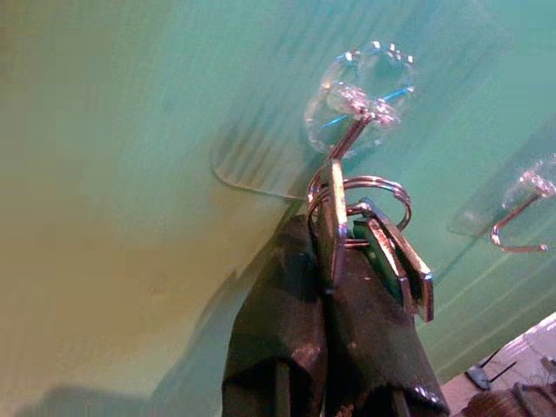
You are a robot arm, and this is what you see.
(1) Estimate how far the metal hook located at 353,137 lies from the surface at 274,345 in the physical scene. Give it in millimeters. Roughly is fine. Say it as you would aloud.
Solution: Fifty-seven millimetres
